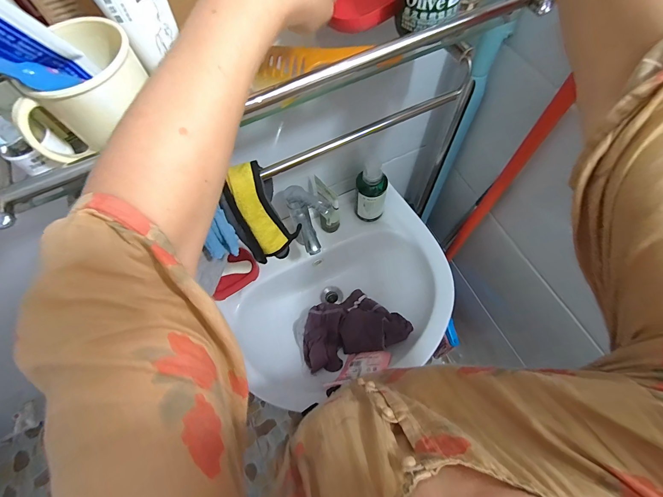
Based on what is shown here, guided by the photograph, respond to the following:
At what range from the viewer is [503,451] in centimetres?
21.2

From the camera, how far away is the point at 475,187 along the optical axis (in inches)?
29.74

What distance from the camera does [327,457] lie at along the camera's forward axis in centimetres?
24.1

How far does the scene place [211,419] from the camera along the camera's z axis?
171 millimetres

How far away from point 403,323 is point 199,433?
1.927 ft

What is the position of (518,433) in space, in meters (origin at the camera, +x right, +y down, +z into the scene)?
(0.131, 0.129, 0.219)

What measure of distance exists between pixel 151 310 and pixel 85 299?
31 mm

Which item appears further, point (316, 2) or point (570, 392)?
point (316, 2)

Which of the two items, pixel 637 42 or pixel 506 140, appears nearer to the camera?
pixel 637 42

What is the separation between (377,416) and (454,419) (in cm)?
6.4

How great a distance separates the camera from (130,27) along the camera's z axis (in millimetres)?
255

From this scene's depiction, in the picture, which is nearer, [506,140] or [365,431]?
[365,431]

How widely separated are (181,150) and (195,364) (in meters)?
0.125

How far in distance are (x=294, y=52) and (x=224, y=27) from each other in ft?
0.506

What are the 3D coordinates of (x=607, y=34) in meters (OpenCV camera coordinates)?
(0.186, -0.144, 0.211)

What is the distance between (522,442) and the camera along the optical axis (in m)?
0.212

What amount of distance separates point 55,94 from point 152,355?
194mm

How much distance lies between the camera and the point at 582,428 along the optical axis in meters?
0.186

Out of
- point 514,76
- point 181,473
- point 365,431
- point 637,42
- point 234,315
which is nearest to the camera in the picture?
point 181,473

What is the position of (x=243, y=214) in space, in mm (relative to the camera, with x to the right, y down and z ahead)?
(-120, -46, 428)

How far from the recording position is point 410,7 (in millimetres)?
296

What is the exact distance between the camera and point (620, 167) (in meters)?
0.202

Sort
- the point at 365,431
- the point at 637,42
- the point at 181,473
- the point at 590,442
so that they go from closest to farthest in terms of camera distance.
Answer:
1. the point at 181,473
2. the point at 590,442
3. the point at 637,42
4. the point at 365,431
